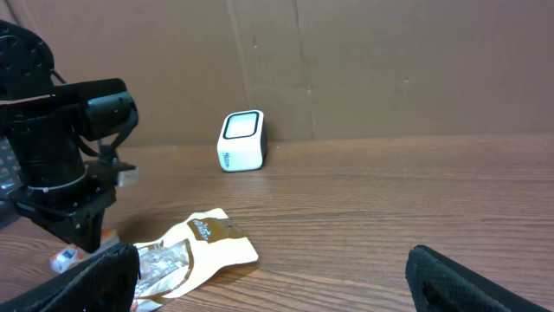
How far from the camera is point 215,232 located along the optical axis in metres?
0.366

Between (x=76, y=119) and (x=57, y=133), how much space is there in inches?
0.97

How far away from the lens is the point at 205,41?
24.93 inches

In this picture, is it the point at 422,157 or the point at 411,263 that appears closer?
the point at 411,263

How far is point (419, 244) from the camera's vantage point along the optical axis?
0.322m

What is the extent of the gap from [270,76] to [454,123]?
384mm

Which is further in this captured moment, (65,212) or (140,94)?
(140,94)

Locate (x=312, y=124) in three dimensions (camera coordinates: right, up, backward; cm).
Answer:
(8.5, 7.0, -64.1)

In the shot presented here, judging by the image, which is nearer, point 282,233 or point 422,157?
point 282,233

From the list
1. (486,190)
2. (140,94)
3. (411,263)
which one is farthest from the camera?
(140,94)

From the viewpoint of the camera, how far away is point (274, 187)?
1.615 ft

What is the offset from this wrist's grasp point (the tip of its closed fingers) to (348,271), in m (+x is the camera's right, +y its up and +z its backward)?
(0.081, -0.093, -0.212)

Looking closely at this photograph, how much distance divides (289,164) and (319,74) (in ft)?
0.648

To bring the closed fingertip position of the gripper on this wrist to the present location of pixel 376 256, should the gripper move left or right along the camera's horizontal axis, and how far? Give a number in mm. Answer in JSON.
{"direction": "right", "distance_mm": 116}

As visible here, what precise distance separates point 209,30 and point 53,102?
40.1 cm

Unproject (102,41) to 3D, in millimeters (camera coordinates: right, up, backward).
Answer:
(-448, 296, -725)

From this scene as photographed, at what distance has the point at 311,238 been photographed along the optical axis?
1.190 feet

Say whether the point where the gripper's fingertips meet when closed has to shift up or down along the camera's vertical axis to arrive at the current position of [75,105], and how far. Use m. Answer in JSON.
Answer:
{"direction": "up", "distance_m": 0.090}

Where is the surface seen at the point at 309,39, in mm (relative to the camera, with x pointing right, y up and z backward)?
(70, 231, -561)

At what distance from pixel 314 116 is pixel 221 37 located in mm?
271

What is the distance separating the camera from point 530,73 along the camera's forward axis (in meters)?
0.471

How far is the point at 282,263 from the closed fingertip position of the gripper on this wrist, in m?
0.257

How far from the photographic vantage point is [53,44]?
787mm

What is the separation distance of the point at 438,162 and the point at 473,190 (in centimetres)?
8.8

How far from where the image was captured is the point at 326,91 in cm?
59.6

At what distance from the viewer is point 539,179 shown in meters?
0.386

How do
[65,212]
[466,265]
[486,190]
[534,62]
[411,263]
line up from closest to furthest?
1. [411,263]
2. [466,265]
3. [65,212]
4. [486,190]
5. [534,62]
